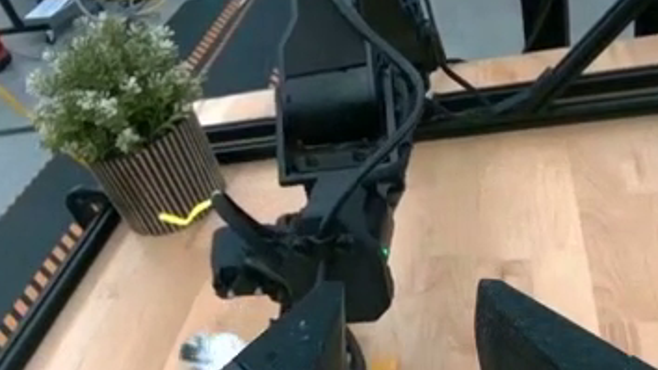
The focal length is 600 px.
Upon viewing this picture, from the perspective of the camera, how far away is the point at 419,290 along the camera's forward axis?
0.534 m

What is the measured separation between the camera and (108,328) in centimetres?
61.1

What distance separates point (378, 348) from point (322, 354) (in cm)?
44.1

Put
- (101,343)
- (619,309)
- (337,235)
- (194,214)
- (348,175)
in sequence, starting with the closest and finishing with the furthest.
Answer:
1. (337,235)
2. (348,175)
3. (619,309)
4. (101,343)
5. (194,214)

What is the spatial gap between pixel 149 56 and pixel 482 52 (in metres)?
2.087

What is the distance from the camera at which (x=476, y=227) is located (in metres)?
0.575

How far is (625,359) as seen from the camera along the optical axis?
0.069 metres

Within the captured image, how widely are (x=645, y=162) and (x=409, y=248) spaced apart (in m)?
0.250

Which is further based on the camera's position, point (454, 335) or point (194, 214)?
point (194, 214)

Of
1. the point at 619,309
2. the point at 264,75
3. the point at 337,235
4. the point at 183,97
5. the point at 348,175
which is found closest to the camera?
the point at 337,235

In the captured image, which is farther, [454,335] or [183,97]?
[183,97]

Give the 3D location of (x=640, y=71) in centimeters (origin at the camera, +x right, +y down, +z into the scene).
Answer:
(35.3, -12.8, 66.5)

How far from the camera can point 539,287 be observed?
498mm

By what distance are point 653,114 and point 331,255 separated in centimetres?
47.6

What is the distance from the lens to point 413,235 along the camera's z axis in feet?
1.938

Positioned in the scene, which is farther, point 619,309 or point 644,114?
point 644,114

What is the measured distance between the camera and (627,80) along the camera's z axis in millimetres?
663

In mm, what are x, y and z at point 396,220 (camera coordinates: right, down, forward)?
(70, 37, 614)

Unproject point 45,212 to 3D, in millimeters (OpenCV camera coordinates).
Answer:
(-1142, 116, 2488)

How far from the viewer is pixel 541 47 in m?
0.917

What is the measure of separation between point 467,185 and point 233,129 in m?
0.343

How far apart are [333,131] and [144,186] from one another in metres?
0.360

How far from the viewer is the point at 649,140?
23.66 inches
